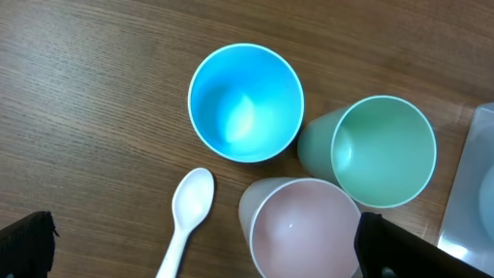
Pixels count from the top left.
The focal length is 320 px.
How far sideways must you move the gripper to be aligned with the blue bowl near (246, 91)?
3.5cm right
The green cup near (368, 143) sideways from the fingers: how far?
14.2cm right
With a tolerance of 5cm, is the gripper pointed at the spoon near (192, 200)? Reply YES or NO.
NO
how far ahead along the gripper direction is the blue bowl near (246, 91)
Approx. 19.0cm
